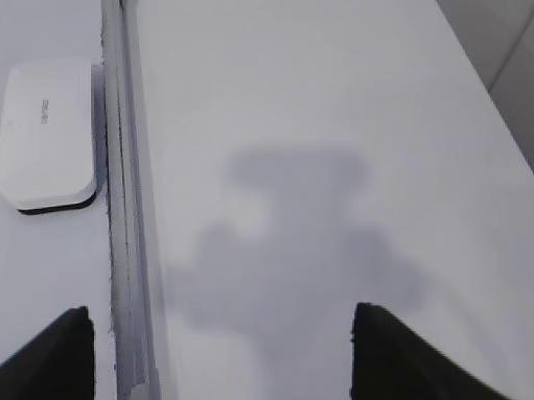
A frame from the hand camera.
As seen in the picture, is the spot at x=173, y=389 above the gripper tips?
no
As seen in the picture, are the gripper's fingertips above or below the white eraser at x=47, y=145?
below
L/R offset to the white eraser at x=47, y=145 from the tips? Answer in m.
0.114 meters left
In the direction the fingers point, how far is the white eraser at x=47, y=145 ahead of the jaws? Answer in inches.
about 9.7 inches
